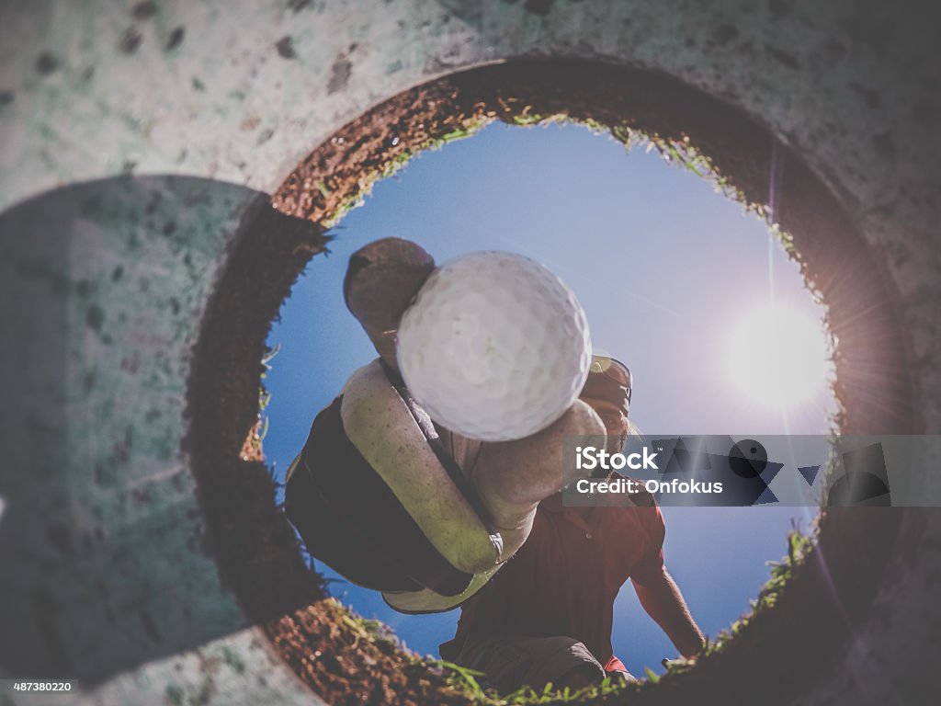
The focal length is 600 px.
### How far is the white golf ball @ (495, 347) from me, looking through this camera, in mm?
about 129 millimeters

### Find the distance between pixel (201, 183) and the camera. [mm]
about 138 millimeters

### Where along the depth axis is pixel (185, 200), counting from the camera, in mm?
about 137 millimeters

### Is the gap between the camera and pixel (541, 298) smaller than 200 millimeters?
yes

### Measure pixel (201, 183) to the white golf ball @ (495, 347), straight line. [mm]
about 77 millimeters

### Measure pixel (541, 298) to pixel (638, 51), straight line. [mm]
about 70 millimeters

